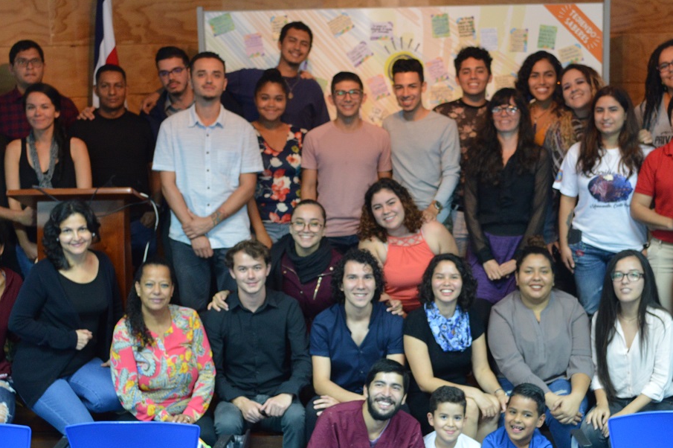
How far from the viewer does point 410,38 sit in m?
6.20

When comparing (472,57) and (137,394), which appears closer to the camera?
(137,394)

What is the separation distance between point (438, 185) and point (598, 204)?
86 cm

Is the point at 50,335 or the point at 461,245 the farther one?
the point at 461,245

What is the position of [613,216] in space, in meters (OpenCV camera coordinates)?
(1.31, -0.04, 4.43)

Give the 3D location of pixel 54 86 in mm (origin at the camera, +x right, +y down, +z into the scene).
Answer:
(-1781, -864, 6179)

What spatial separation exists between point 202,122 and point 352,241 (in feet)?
3.14

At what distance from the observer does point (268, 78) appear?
498 centimetres

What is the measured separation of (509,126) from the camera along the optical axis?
466cm

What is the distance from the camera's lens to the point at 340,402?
398 centimetres

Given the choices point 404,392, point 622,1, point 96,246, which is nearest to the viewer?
point 404,392

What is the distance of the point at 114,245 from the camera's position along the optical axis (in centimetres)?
454

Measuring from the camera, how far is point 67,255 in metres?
4.26

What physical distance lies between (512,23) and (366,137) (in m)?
1.73

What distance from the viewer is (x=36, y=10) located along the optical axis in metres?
6.09

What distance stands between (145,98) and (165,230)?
1.23 metres

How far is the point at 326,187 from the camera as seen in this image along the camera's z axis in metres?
4.92

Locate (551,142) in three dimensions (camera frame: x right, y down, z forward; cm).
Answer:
(109, -41, 477)

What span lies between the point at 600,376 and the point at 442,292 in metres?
0.79

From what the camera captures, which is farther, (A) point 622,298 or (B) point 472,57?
(B) point 472,57

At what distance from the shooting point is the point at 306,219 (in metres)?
4.44

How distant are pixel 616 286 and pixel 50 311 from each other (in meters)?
2.47

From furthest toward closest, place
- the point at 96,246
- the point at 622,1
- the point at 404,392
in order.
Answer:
the point at 622,1 > the point at 96,246 > the point at 404,392
